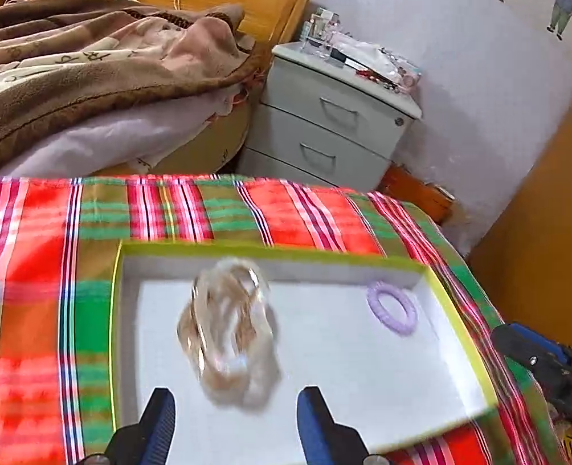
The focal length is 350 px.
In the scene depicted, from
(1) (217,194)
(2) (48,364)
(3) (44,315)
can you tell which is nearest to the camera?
(2) (48,364)

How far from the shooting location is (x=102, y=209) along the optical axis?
260 millimetres

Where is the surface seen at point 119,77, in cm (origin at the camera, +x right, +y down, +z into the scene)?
(-26.0, -27.5, 50.2)

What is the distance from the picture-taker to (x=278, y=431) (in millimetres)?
181

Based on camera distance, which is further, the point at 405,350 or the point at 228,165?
the point at 228,165

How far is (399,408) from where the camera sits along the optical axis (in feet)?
0.74

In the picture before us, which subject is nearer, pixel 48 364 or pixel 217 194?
pixel 48 364

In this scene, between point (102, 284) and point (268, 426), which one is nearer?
point (268, 426)

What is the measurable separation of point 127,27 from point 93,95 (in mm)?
563

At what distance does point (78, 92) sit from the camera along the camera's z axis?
0.43m

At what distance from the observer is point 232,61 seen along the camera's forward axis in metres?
0.77

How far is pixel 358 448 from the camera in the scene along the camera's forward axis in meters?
0.08

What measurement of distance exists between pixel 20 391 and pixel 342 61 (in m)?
1.07

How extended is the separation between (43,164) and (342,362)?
1.338 ft

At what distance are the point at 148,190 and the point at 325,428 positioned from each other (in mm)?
276

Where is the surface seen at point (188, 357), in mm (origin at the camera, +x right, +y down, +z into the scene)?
(-59, 75, 198)

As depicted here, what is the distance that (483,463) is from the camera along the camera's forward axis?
8.45 inches

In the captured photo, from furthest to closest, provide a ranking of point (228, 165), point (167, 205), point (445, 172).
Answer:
1. point (445, 172)
2. point (228, 165)
3. point (167, 205)

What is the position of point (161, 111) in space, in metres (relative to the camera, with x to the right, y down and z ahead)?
(-0.199, -0.213, 0.544)

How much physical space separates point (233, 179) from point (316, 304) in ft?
0.55

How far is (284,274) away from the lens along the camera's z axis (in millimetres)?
276

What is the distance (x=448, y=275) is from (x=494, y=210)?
3.900 feet

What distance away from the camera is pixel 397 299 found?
0.32 m
